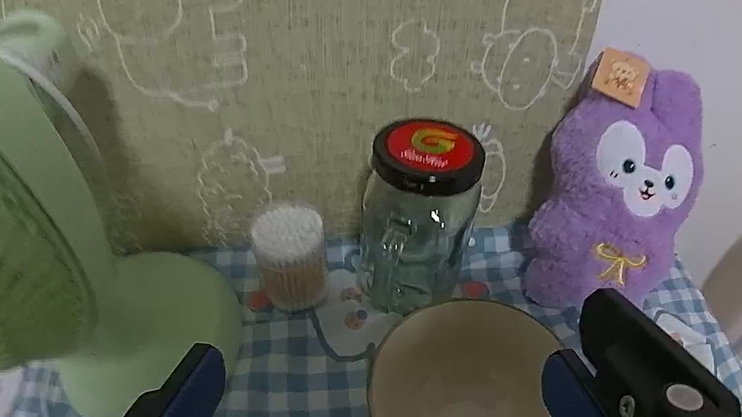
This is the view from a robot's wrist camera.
From the camera's view, which side of the purple plush rabbit at (627, 170) should you push, left or right, to slide it toward the cotton swab jar at (287, 233)?
=> right
In the camera image, which one lacks the other on its left side: the cotton swab jar at (287, 233) or the purple plush rabbit at (627, 170)?
=> the cotton swab jar
